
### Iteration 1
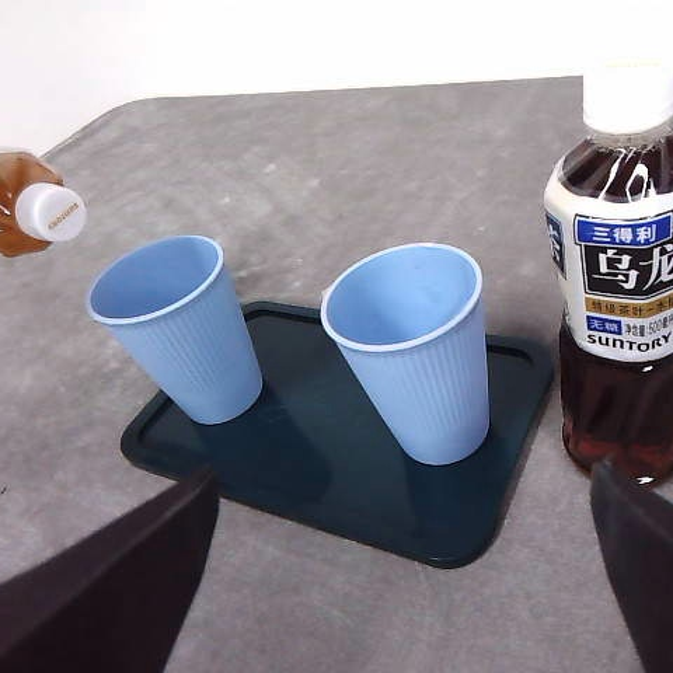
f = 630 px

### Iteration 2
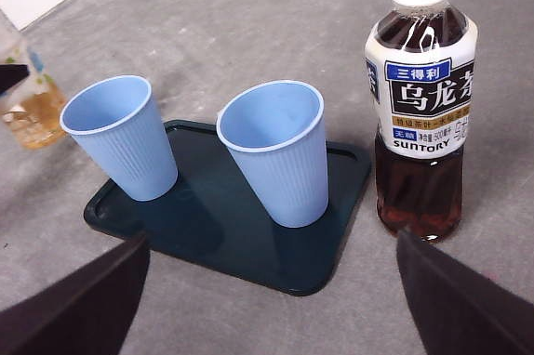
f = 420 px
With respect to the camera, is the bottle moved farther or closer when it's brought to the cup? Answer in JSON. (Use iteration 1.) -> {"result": "farther"}
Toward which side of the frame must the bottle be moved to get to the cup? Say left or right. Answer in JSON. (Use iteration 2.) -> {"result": "left"}
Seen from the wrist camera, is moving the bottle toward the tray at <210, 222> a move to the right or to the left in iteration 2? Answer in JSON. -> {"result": "left"}
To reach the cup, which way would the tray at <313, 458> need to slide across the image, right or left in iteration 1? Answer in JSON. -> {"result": "left"}
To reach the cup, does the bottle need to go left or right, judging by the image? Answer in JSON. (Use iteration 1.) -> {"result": "left"}
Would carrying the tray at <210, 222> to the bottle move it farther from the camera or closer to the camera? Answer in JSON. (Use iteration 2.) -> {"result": "closer"}
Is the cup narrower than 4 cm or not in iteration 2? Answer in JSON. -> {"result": false}
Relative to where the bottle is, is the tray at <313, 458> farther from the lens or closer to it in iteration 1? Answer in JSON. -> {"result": "farther"}
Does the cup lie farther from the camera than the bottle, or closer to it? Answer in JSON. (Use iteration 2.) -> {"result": "farther"}
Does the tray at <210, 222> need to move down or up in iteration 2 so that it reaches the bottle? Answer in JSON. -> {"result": "up"}
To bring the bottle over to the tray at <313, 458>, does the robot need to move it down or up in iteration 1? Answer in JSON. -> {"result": "down"}
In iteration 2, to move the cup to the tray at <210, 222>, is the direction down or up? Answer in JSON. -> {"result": "down"}
